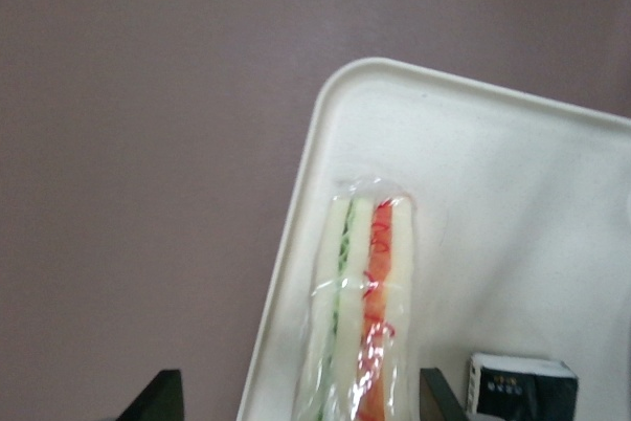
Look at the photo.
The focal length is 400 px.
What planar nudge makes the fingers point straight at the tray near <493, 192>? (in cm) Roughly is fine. The move is 11 centimetres to the right and 7 centimetres up.
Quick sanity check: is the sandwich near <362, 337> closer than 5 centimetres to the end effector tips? yes
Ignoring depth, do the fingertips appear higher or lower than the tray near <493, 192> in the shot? The fingertips are lower in the shot.
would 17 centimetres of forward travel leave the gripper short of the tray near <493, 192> no
